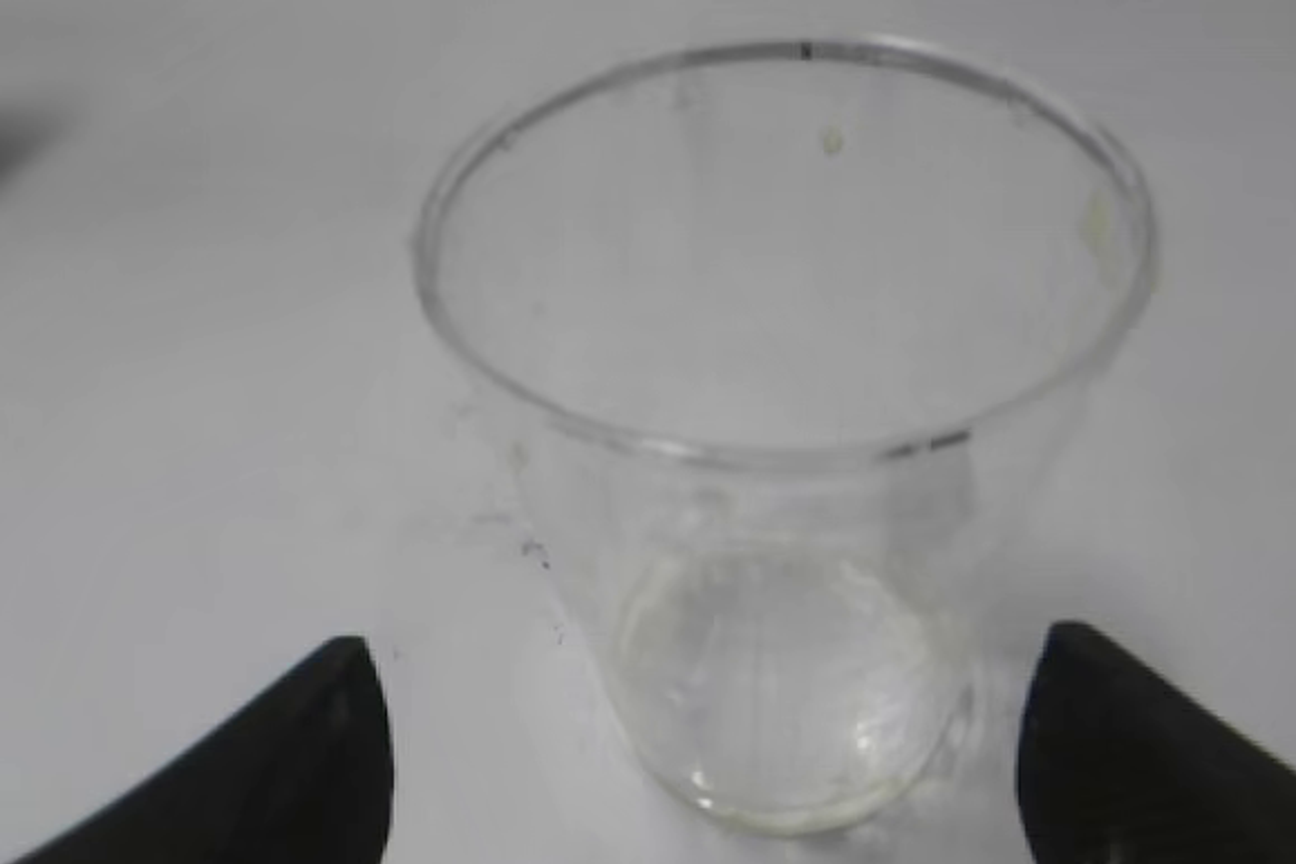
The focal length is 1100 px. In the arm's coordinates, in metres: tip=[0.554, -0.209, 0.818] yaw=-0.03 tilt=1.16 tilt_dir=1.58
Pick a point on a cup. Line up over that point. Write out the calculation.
Cup: at (784, 428)
Where the gripper would land: (710, 726)
Gap right in the picture ≈ 0.013 m
Gap up in the picture ≈ 0.088 m
Picture right, in the arm's axes = (cos(yaw), sin(yaw)) = (cos(-0.03), sin(-0.03)) = (1.000, -0.030)
Picture up, in the arm's axes = (-sin(yaw), cos(yaw)) = (0.030, 1.000)
Move = gap right × picture right + gap up × picture up = 0.013 × (1.000, -0.030) + 0.088 × (0.030, 1.000) = (0.016, 0.088) m
Target = tip + move = (0.554, -0.209) + (0.016, 0.088) = (0.570, -0.121) m
Distance to move = √(0.016² + 0.088²) = 0.089 m
Already lined up (within 0.02 m)? 0.089 ≥ 0.02, so no
